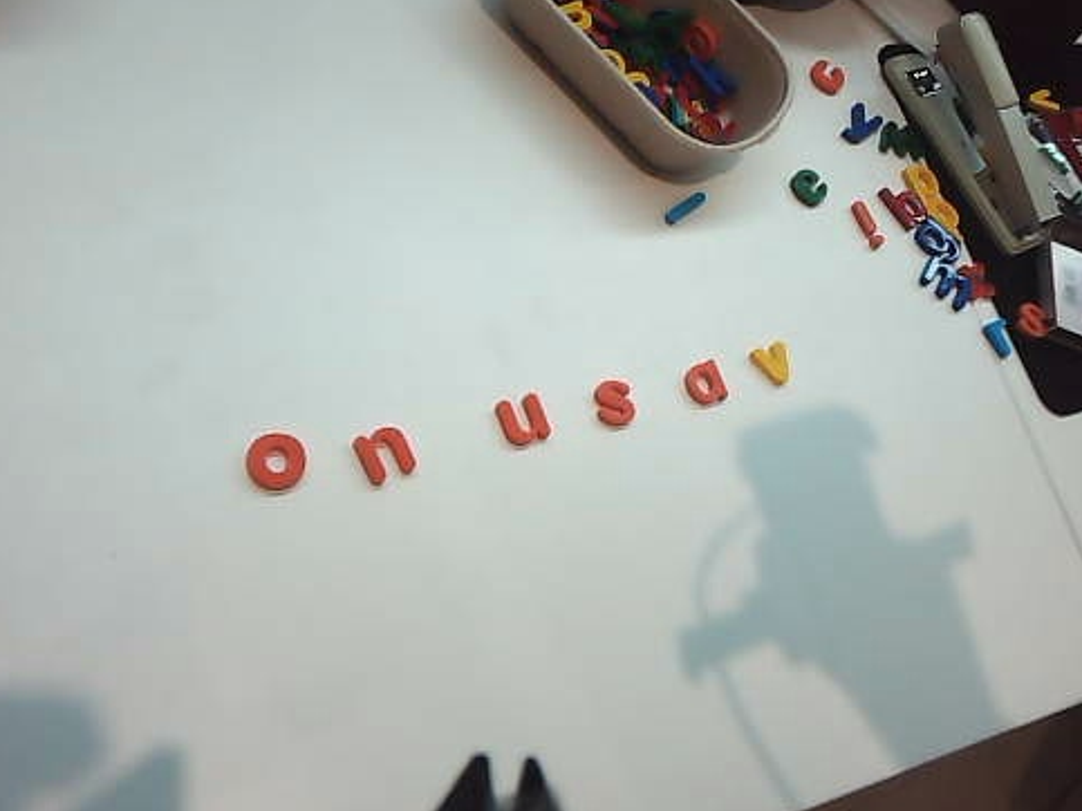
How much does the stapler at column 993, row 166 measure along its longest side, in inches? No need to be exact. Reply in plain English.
I make the stapler at column 993, row 166 about 6 inches.
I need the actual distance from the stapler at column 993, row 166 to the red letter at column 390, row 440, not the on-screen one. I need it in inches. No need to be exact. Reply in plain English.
I get 17 inches.
